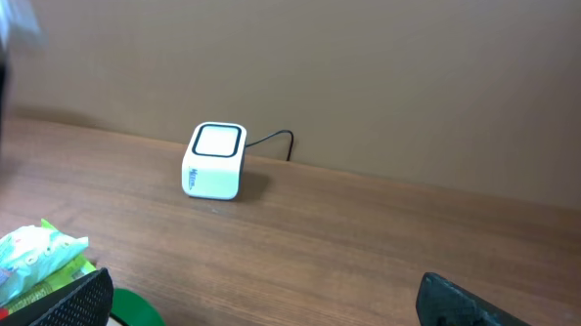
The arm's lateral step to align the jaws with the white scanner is 8.1 cm to the left.
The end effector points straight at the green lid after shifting 9.3 cm to the left and 11.8 cm down.
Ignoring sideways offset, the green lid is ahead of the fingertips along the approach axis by 9.2 cm.
